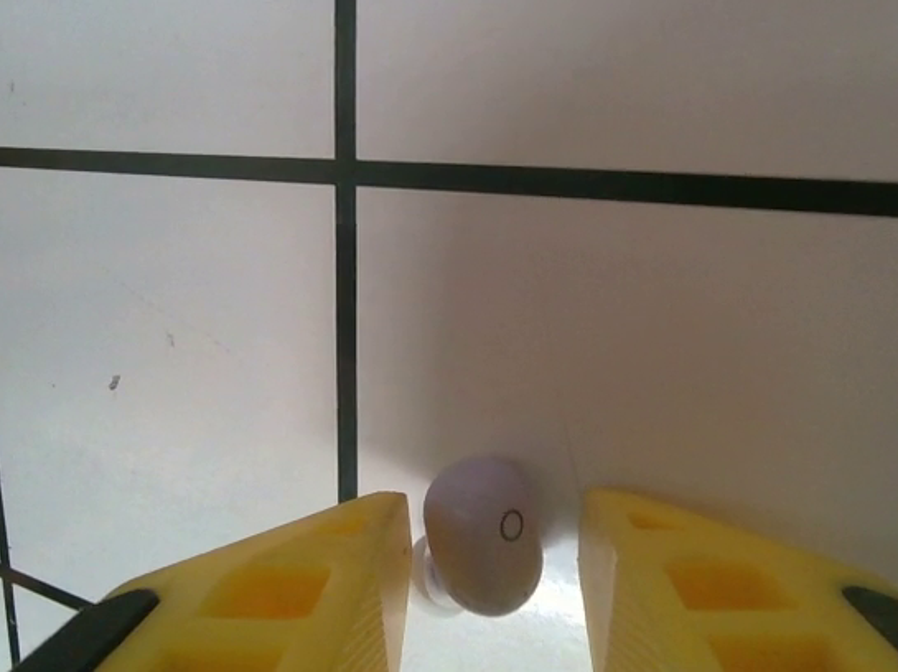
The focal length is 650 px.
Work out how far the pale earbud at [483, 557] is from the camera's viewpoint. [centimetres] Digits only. 8.6
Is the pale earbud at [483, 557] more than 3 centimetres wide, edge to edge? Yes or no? no
